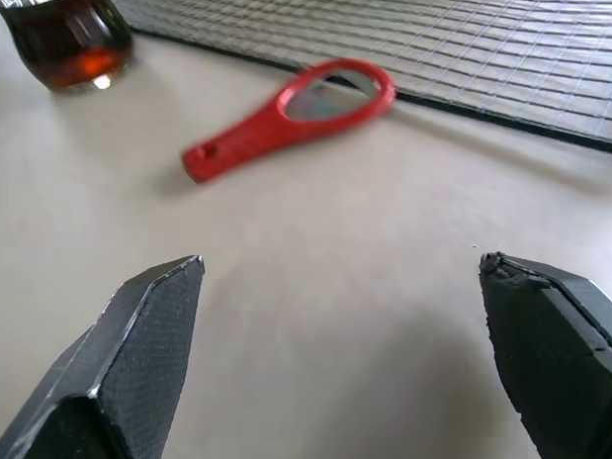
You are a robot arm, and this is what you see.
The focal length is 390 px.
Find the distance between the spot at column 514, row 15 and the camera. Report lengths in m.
0.193
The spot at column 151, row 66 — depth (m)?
0.222
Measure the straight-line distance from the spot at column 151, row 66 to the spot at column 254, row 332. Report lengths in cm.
18.4
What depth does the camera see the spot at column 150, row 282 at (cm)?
7.6
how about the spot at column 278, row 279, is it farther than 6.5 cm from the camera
Yes
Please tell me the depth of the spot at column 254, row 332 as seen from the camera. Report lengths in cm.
10.5
